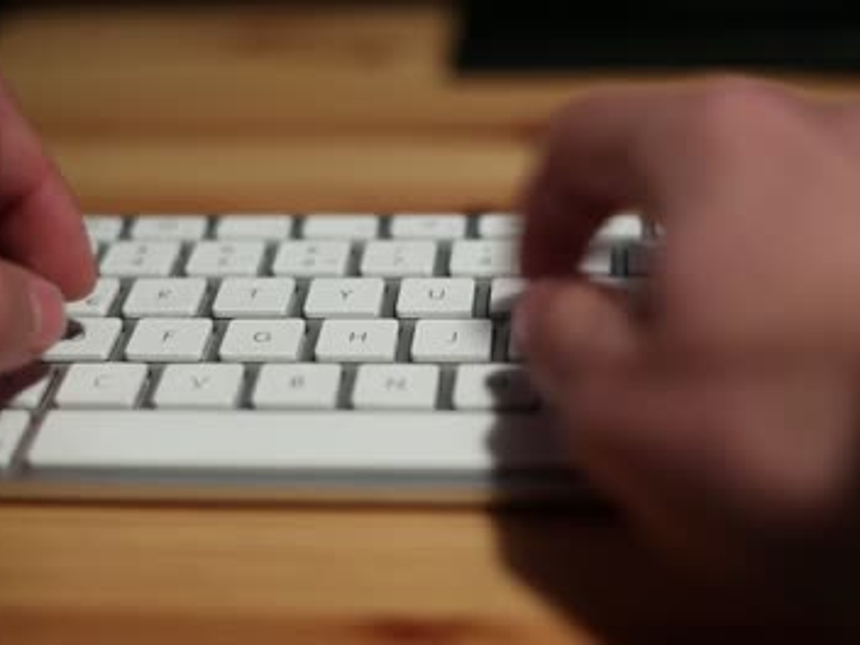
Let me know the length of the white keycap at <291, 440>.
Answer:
approximately 9.4 cm
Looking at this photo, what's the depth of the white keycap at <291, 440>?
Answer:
approximately 33.3 cm
